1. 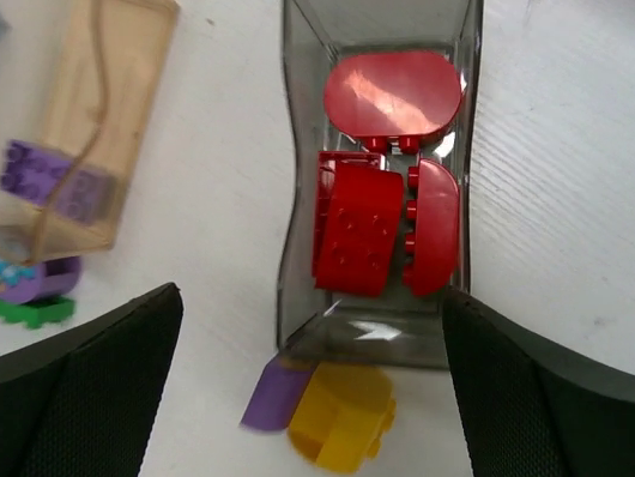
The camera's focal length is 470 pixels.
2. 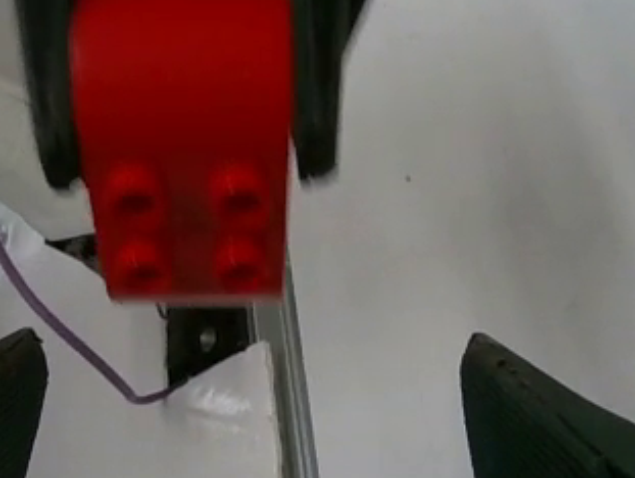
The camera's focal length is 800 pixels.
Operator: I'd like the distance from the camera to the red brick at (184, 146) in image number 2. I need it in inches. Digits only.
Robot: 4.6
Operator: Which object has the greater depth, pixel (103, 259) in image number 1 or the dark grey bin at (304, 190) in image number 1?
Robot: pixel (103, 259) in image number 1
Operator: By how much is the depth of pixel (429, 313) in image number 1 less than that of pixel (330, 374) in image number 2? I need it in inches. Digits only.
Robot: 12.4
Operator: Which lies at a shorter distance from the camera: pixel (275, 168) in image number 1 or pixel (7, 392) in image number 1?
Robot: pixel (7, 392) in image number 1
